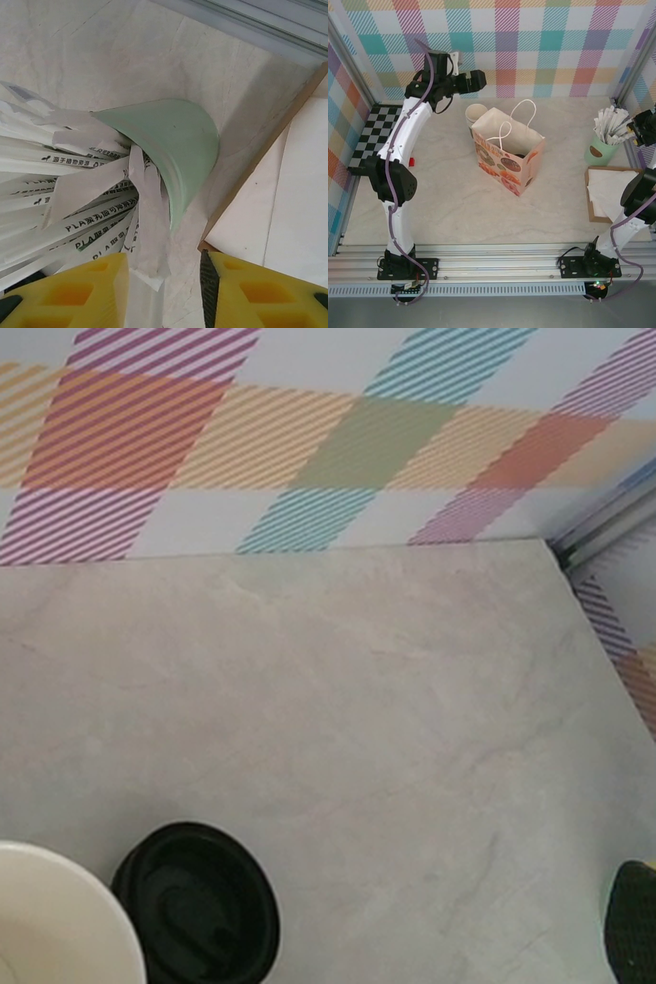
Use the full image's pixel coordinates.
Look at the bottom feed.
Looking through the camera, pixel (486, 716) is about 61.3 cm away.
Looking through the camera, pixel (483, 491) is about 61.8 cm away.
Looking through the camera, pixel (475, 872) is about 53.4 cm away.
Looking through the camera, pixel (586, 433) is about 59.6 cm away.
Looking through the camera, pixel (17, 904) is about 25.7 cm away.
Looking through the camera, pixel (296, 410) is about 41.2 cm away.
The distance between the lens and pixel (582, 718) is 68.0 cm.
